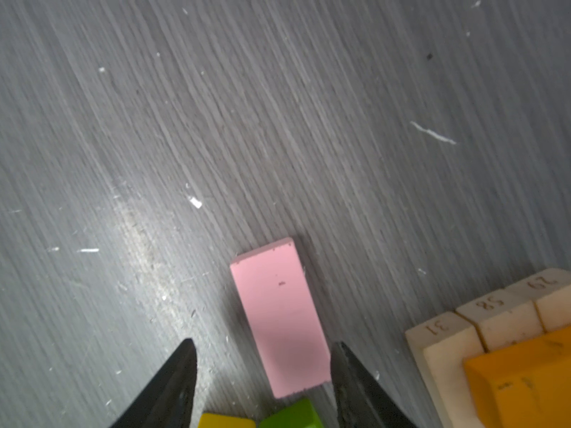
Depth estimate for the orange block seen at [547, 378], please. 0.099 metres, roughly.
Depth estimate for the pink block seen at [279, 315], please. 0.102 metres, roughly.
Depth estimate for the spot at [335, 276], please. 0.118 metres, roughly.
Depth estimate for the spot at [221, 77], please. 0.110 metres, roughly.
